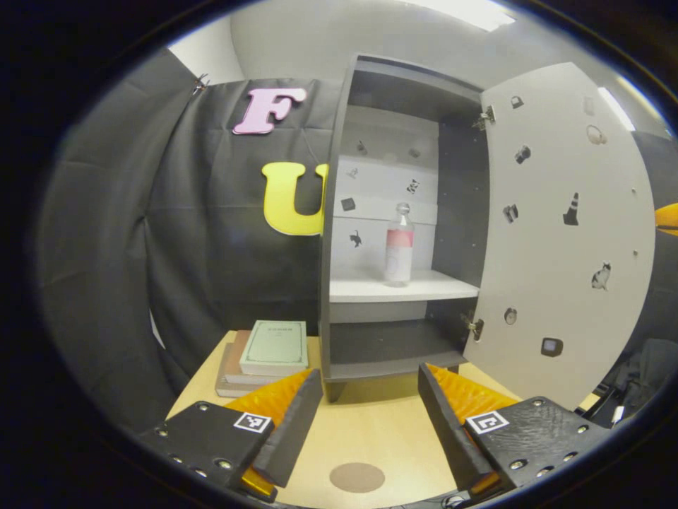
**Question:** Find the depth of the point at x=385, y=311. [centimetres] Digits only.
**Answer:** 72.4

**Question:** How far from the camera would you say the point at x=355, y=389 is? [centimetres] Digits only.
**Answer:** 53.4

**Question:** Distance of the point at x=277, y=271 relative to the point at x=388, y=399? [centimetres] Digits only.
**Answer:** 63.0

